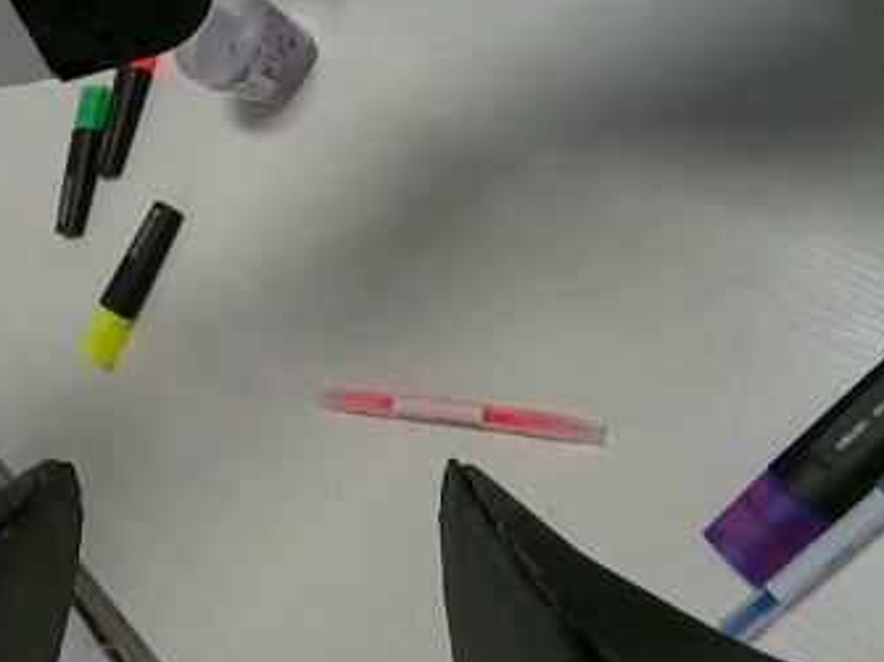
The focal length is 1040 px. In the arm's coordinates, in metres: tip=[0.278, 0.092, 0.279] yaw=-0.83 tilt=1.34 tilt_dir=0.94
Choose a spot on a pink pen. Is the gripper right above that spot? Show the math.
Pink pen: at (547, 425)
Going straight down, the gripper lands at: (819, 651)
Error right in the picture ~ -0.088 m
Error up in the picture ~ 0.095 m
Picture right, in the arm's axes = (cos(yaw), sin(yaw)) = (cos(-0.83), sin(-0.83)) = (0.675, -0.738)
Picture up, in the arm's axes = (-sin(yaw), cos(yaw)) = (0.738, 0.675)
Move = error right * picture right + error up * picture up = -0.088 * (0.675, -0.738) + 0.095 * (0.738, 0.675) = (0.011, 0.129) m
New position = tip + move = (0.278, 0.092) + (0.011, 0.129) = (0.289, 0.221) m
Length of the move = sqrt(0.011**2 + 0.129**2) = 0.129 m
Lined up (within 0.02 m)? 0.129 >= 0.02, so no
